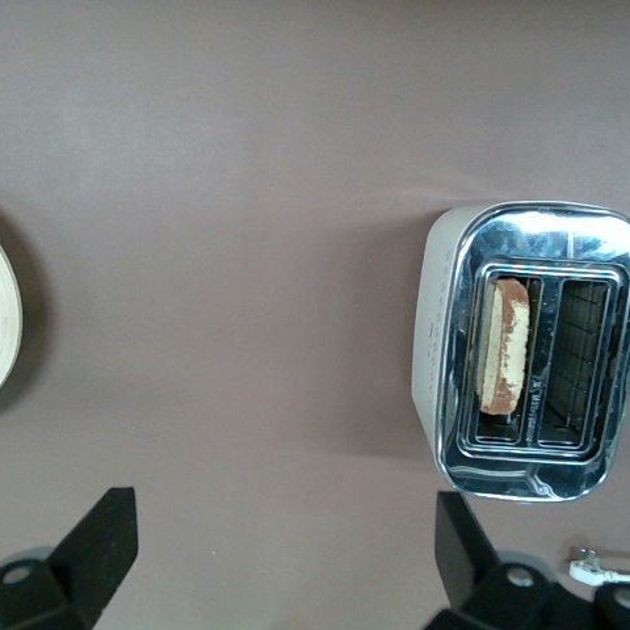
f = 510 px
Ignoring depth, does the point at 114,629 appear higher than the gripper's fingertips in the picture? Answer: No.
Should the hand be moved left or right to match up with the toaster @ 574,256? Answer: I'm going with right.
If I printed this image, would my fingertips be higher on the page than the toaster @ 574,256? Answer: No.
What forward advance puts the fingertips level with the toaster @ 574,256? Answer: 23.0 centimeters from the fingertips.
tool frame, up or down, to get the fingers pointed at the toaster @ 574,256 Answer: Move the gripper up.
